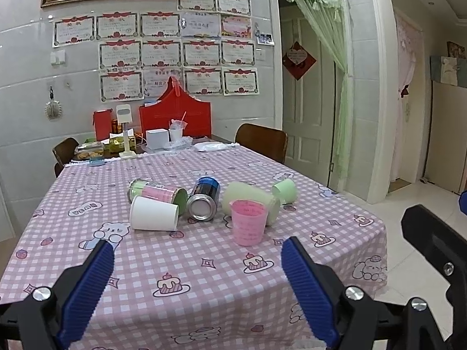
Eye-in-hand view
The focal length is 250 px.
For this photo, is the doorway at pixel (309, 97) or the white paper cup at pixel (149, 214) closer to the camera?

The white paper cup.

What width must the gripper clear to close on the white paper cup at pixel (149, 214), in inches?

Approximately 2.4 inches.

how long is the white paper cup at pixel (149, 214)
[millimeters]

Approximately 93 millimeters.

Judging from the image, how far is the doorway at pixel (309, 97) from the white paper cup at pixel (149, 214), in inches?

Approximately 96.9 inches.

